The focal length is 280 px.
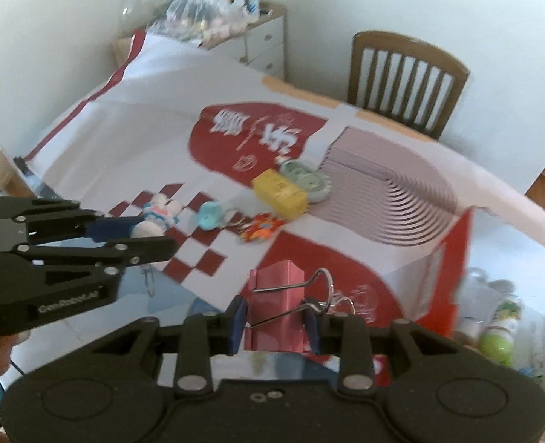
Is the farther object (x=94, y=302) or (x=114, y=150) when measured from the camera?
(x=114, y=150)

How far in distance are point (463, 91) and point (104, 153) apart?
1190 mm

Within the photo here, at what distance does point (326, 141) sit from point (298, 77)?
0.934 m

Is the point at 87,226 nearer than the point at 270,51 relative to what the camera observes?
Yes

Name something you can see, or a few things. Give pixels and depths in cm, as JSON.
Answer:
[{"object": "clip", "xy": [277, 300], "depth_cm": 13.2}]

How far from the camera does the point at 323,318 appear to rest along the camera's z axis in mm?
103

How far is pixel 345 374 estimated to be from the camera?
0.058m

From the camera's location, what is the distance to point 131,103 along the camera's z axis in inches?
22.50

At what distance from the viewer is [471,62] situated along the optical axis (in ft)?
2.349

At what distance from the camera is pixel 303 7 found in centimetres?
90.3

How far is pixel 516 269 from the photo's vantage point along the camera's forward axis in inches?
10.10

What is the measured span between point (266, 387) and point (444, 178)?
0.475 metres

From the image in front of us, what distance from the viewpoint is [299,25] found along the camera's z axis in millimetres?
982

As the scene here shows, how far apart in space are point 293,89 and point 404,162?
290 millimetres

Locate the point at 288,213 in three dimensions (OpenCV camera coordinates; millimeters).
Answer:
(20, -10, 358)

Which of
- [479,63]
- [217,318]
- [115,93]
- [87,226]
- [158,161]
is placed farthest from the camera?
[479,63]

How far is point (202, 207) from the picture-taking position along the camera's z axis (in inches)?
14.46

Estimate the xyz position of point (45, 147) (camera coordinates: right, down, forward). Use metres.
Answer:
(-0.582, -0.200, 0.527)
